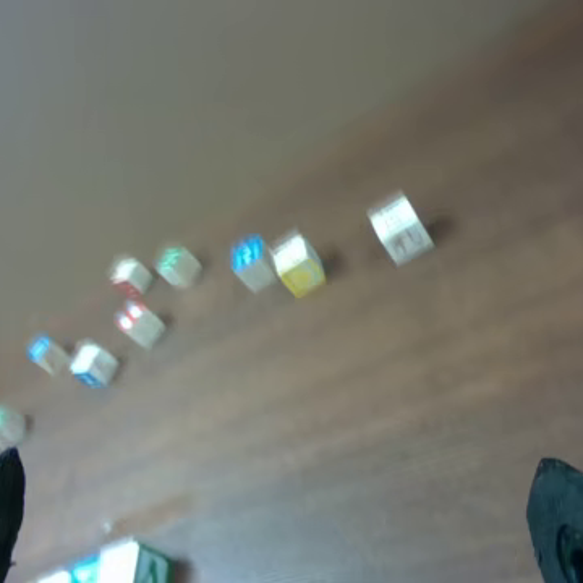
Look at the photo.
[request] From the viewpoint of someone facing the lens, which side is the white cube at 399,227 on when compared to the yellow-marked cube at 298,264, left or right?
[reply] left
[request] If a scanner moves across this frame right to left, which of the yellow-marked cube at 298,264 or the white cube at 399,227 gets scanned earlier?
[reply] the white cube
